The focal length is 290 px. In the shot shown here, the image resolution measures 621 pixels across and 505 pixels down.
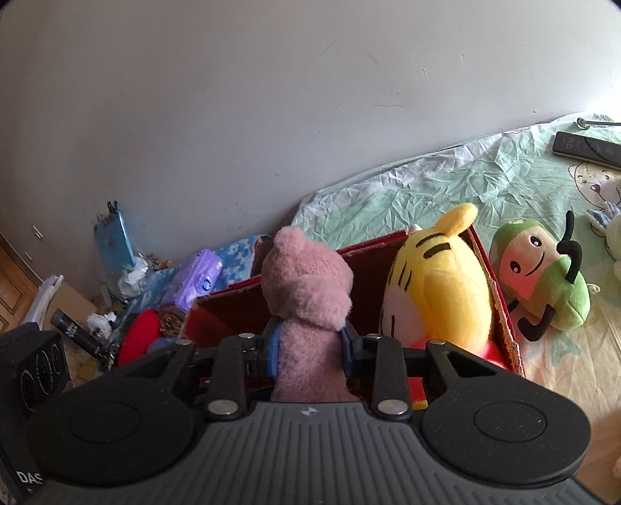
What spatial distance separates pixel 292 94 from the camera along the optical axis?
49.6 centimetres

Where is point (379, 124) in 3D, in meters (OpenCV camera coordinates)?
(0.130, -0.244, 0.507)

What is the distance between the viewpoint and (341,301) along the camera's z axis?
0.410ft

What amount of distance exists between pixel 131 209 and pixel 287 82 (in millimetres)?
636

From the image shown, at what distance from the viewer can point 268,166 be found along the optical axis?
2.025 feet

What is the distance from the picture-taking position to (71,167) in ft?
2.307

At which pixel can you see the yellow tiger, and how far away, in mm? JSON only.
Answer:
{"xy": [435, 288], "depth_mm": 141}

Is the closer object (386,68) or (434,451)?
(434,451)

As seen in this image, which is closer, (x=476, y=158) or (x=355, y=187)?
(x=476, y=158)

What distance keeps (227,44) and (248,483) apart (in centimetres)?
60.7

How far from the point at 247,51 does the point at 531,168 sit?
0.541m

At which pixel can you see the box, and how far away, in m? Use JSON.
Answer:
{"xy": [501, 311], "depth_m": 0.135}

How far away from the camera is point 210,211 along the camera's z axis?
29.09 inches

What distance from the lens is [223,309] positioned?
314 millimetres

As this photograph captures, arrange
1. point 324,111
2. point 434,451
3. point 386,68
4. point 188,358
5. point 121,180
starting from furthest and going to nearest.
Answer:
point 121,180
point 324,111
point 386,68
point 188,358
point 434,451

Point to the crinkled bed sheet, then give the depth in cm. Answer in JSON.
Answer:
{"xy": [427, 187], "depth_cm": 45.9}

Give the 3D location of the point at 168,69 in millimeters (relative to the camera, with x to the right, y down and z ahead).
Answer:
(-305, -391, 475)

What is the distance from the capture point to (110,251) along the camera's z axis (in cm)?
81.9

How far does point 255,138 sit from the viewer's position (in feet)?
1.886

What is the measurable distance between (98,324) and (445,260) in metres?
0.991
